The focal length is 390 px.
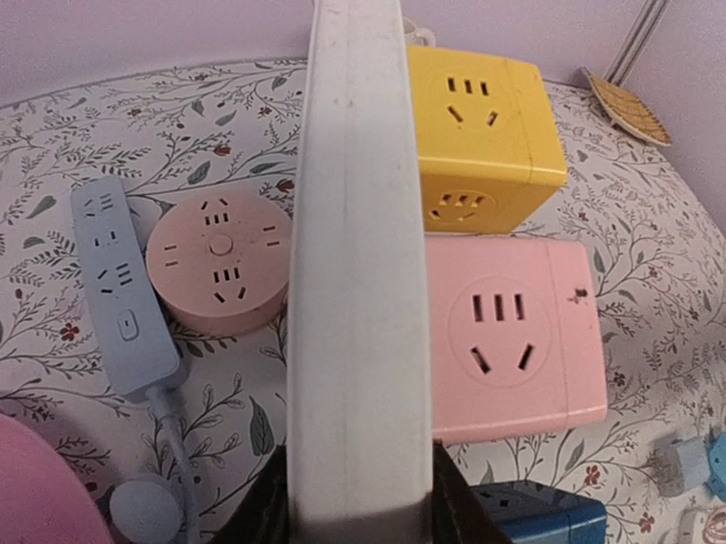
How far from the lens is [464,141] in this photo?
0.12 metres

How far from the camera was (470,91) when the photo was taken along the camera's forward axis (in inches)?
4.91

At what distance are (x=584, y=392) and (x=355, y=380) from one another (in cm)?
6.9

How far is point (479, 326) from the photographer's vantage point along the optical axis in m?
0.10

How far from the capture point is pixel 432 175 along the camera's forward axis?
0.12 m

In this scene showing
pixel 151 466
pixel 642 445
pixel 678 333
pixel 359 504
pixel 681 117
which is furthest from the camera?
pixel 681 117

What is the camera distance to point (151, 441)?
0.607ft

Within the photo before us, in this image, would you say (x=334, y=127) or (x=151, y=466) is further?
(x=151, y=466)

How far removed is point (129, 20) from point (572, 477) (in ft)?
2.07

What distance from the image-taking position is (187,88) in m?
0.37

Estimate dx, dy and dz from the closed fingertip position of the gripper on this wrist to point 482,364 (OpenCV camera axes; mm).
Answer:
(32, -26, 2)

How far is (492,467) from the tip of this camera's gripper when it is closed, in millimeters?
162

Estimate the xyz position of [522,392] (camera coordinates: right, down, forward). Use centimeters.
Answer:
(4.3, 3.3, 9.3)

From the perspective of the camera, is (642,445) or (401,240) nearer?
(401,240)

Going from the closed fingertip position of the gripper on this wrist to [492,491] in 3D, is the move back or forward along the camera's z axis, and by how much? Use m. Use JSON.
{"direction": "forward", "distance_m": 0.027}

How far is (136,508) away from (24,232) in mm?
248

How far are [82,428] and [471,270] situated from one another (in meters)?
0.23

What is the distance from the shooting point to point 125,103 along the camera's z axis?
347 mm

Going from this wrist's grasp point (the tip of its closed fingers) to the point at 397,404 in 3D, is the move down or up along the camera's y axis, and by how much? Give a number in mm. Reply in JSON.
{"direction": "up", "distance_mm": 25}

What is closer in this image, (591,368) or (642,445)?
(591,368)

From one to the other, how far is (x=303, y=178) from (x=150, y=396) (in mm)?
167

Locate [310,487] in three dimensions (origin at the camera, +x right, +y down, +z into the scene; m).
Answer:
(-0.010, 0.043, 0.067)

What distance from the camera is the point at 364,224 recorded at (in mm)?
85

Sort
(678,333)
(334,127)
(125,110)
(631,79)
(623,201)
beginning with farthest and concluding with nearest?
(631,79), (623,201), (125,110), (678,333), (334,127)

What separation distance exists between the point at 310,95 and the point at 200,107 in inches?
12.76

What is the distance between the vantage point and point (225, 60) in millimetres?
430

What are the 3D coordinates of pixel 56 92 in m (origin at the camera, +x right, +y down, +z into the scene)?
(-0.383, -0.221, 0.349)
